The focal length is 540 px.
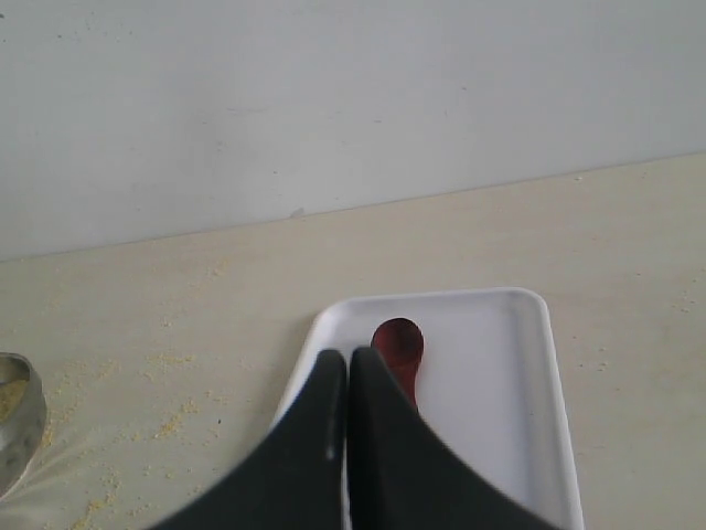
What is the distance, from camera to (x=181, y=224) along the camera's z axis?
29.16 inches

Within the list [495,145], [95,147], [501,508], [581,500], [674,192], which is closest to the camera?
[501,508]

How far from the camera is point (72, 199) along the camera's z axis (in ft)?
2.43

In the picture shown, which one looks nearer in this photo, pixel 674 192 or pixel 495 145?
pixel 674 192

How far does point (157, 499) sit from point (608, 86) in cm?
56.2

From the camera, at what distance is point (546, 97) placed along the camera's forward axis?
0.59m

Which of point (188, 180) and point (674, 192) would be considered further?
point (188, 180)

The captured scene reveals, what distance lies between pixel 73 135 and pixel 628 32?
2.109 feet

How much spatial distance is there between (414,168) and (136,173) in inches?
14.07

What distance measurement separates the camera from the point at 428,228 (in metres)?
0.60

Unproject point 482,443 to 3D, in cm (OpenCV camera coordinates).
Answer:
(8.3, 12.8, 34.6)

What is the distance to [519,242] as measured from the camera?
537 millimetres

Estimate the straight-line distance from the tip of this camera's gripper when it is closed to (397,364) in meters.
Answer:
0.31

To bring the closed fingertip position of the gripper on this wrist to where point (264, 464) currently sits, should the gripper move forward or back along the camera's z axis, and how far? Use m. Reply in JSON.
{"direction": "back", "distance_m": 0.047}

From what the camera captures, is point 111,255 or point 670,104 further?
point 111,255

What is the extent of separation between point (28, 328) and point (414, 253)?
442 mm

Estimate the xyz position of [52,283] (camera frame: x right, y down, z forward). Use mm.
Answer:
(-387, 54, 712)

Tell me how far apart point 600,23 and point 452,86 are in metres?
0.15

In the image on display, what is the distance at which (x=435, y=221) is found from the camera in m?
0.61

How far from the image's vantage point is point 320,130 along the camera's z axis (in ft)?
2.11

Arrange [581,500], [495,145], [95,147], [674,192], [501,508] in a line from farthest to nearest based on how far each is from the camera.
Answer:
1. [95,147]
2. [495,145]
3. [674,192]
4. [581,500]
5. [501,508]

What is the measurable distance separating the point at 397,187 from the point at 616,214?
0.25 meters

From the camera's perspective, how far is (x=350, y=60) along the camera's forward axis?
594 millimetres

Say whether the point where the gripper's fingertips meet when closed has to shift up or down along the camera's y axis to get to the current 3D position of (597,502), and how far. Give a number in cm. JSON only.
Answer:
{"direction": "down", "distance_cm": 10.9}

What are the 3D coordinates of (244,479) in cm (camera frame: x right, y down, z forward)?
(-1.3, 3.0, 6.9)

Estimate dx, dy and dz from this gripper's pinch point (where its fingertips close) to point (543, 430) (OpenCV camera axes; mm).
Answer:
(121, 86, 222)

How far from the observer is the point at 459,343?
0.43 metres
